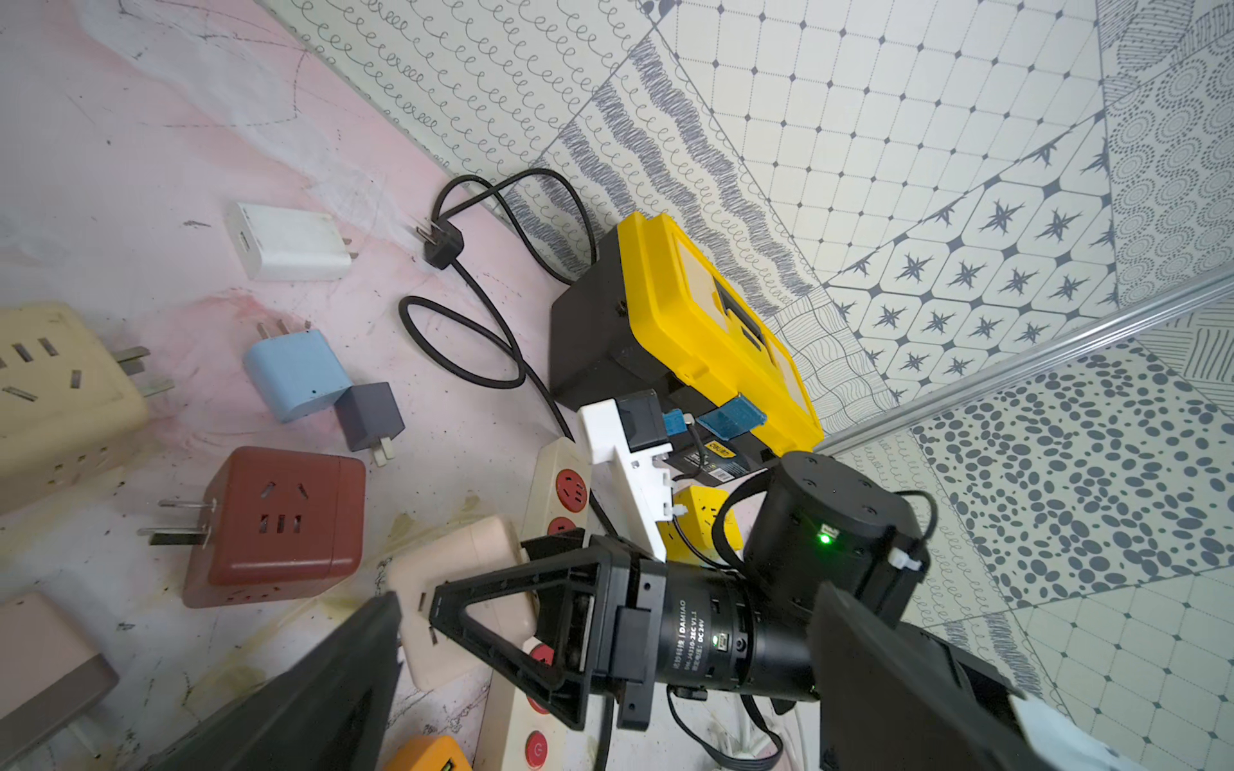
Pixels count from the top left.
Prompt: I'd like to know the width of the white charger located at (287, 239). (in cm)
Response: 4.9 cm

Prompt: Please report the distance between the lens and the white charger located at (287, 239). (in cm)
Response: 29.4 cm

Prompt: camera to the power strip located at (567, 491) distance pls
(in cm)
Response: 38.0 cm

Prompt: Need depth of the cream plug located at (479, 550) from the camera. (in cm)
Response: 21.9 cm

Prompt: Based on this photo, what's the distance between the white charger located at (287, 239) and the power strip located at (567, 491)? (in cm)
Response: 27.1 cm

